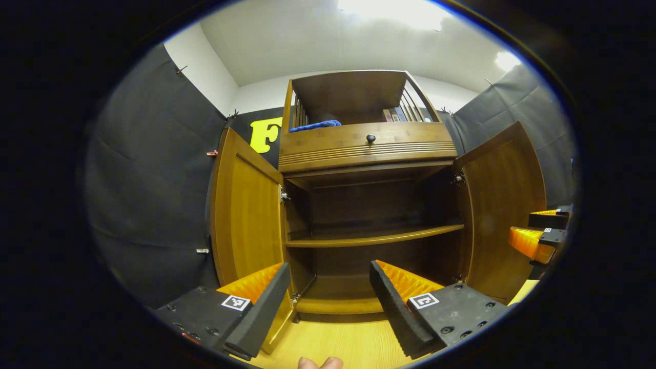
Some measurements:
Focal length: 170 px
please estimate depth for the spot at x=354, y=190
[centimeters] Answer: 81.1
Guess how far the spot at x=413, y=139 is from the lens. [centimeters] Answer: 44.0
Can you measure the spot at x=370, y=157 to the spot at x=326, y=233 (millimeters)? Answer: 508
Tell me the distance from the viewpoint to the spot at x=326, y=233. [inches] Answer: 30.9
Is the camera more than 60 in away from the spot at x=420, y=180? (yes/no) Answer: No.
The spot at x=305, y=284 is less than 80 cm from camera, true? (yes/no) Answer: Yes.
